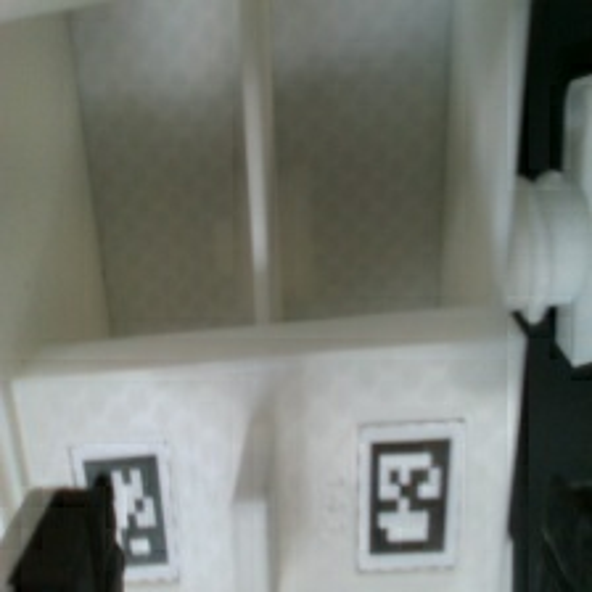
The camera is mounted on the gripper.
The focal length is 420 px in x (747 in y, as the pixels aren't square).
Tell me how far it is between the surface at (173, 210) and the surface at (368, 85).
Just about 2.9 inches.
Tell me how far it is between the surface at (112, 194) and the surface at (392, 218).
Just about 3.9 inches.
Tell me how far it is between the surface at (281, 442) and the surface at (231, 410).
Just about 0.5 inches.
